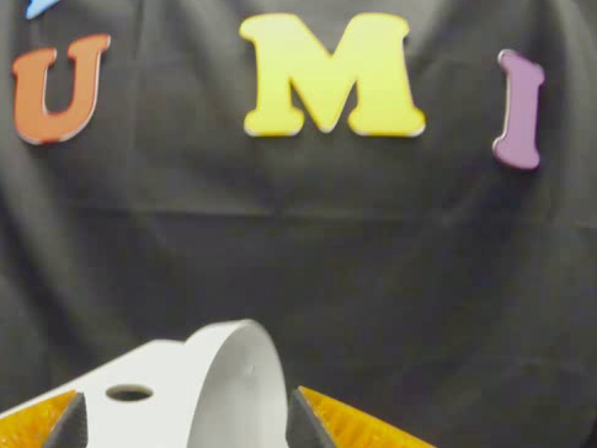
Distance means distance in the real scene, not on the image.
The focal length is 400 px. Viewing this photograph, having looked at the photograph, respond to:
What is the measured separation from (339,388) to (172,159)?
59.4 cm

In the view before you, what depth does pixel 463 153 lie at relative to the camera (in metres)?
0.673

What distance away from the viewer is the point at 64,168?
682 millimetres

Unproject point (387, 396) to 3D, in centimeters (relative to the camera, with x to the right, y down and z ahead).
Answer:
(20.0, 39.0, 72.1)

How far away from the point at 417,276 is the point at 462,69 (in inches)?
17.56

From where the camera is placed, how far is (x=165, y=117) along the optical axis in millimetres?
669

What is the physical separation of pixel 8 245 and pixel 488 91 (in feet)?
3.361

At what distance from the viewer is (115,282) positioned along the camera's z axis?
0.702 m

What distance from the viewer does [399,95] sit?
2.136ft

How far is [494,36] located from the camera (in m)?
0.629

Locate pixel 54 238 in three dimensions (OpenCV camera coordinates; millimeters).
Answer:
(-466, 28, 663)

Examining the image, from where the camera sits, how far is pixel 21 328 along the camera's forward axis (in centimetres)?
66.1

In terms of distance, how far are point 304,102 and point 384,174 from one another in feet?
0.637

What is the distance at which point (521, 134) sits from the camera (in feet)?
2.175

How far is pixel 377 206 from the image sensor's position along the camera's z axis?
0.683m

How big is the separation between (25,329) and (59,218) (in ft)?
0.965

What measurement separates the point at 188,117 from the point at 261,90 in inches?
5.59

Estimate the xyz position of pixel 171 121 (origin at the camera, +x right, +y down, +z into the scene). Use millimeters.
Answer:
(-220, -216, 670)
